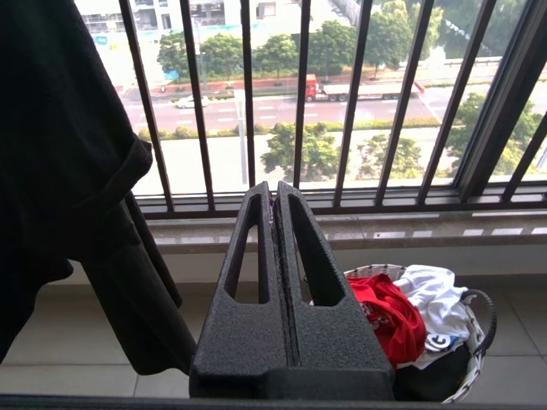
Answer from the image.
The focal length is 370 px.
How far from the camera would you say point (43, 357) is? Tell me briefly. Somewhere near 108.0 centimeters.
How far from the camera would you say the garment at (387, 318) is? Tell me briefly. Estimated at 74.1 centimeters.
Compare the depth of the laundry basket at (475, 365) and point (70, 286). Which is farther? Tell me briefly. Point (70, 286), it's more distant.
